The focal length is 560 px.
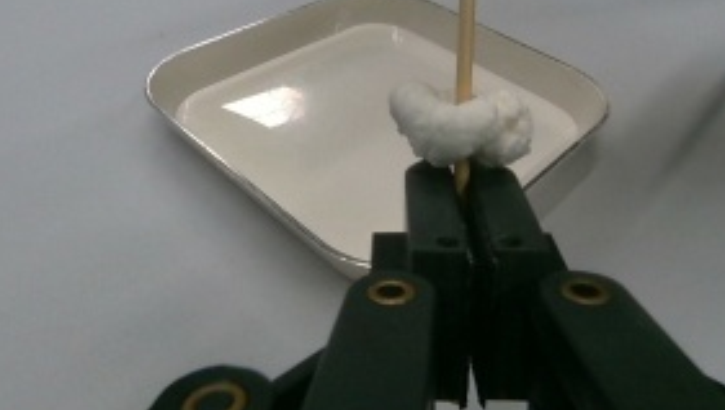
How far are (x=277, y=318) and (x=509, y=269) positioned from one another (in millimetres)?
106

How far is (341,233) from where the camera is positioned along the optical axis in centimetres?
19.3

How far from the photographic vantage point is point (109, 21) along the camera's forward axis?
29.3 cm

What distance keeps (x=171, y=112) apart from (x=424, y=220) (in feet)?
0.565

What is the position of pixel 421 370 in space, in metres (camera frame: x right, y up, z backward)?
(0.006, -0.017, -0.059)

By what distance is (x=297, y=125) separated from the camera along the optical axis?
0.766 feet

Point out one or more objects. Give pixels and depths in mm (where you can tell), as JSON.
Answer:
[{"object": "shallow white tray", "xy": [238, 55], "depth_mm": 255}, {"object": "thin wooden skewer", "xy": [468, 3]}]

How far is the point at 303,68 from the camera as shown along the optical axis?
0.868 ft

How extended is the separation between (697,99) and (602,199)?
0.103 m

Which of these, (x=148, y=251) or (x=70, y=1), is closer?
(x=148, y=251)

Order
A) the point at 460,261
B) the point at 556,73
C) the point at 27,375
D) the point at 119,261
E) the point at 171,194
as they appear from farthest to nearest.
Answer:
1. the point at 556,73
2. the point at 171,194
3. the point at 119,261
4. the point at 27,375
5. the point at 460,261

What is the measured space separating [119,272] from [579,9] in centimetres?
29.4

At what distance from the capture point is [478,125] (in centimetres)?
9.6

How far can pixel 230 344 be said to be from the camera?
0.538ft

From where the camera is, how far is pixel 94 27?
0.944 ft

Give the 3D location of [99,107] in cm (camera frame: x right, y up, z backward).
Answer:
(-11.0, 4.2, -24.0)

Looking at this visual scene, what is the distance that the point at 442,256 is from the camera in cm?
8.0
